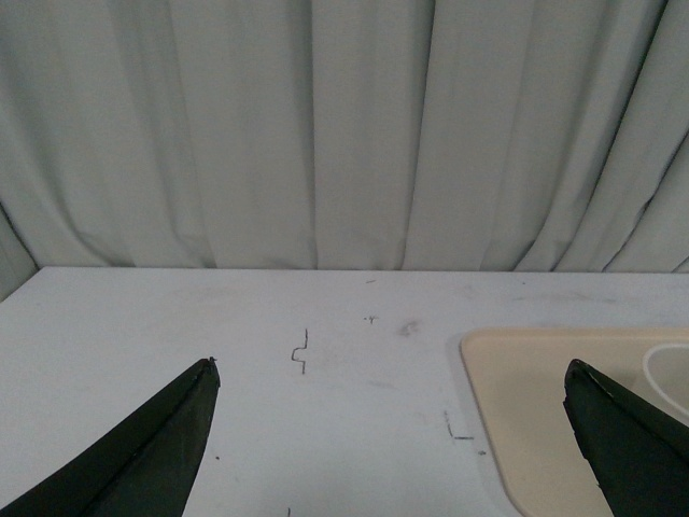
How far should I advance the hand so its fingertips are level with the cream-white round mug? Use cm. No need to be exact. 20 centimetres
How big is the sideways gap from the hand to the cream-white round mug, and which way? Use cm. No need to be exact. Right by 28 centimetres
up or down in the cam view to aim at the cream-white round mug Down
